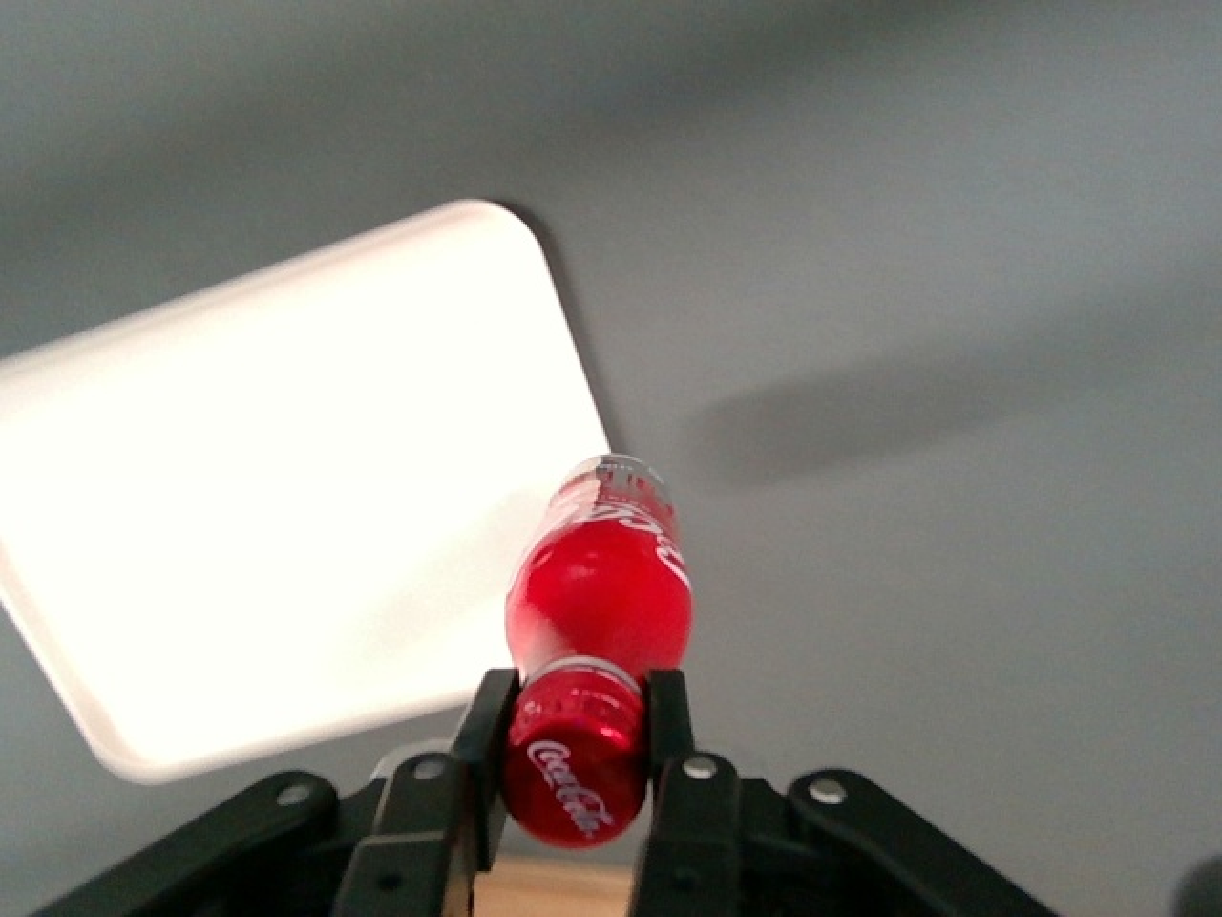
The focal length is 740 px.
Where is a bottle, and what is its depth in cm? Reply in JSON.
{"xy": [600, 593], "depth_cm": 17.2}
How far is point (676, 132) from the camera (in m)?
0.354
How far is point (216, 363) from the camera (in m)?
0.387
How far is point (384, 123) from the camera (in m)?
0.354
